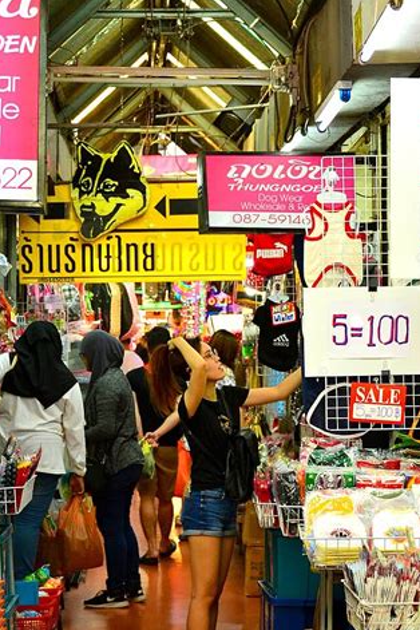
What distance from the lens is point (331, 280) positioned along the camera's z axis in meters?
5.74

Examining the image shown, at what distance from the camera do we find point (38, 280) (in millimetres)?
8821

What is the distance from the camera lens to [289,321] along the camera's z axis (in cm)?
692

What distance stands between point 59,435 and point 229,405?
4.26 ft

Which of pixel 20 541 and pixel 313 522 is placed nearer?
pixel 313 522

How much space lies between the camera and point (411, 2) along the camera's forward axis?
4607 millimetres

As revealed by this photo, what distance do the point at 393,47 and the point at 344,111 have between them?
1380 millimetres

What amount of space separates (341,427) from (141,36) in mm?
8556

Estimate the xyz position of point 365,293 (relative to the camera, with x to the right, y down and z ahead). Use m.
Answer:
(0.73, -0.10, 5.46)

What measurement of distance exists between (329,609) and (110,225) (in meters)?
4.46

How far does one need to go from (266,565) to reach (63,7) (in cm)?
567

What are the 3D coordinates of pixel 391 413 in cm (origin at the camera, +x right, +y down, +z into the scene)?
(88, 48, 567)

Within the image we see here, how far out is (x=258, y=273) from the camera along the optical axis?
8101mm

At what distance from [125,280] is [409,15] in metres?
4.27

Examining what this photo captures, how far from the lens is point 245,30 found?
1089 centimetres

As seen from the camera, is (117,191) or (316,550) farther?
(117,191)

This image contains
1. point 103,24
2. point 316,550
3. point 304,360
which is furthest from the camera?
point 103,24

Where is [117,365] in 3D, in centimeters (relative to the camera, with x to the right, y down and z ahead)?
(-66, 36, 826)

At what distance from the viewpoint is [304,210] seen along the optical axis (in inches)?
272

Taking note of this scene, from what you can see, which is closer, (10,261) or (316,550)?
(316,550)

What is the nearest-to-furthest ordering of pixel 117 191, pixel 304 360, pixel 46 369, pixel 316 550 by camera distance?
pixel 316 550 < pixel 304 360 < pixel 46 369 < pixel 117 191

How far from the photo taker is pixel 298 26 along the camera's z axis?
25.7 ft

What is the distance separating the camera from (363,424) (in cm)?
590
